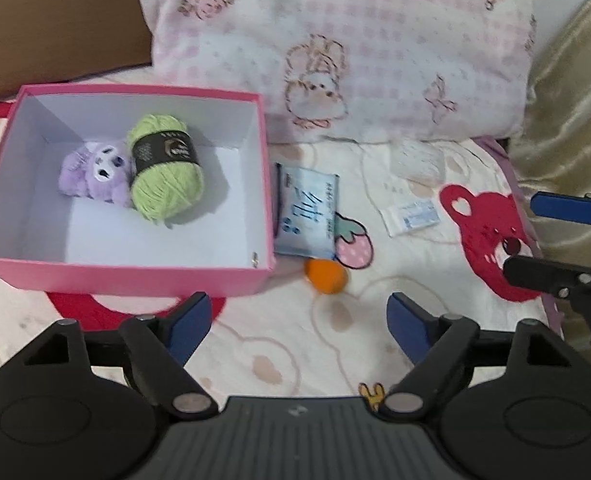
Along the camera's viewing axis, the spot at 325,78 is 0.43 metres out.
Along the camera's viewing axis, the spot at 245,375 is 0.37 metres out.
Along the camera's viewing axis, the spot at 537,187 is 0.84 metres out.
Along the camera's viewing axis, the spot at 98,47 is 0.39 metres out.
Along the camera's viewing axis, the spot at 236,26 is 0.37 metres out.
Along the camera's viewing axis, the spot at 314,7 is 0.38 metres out.
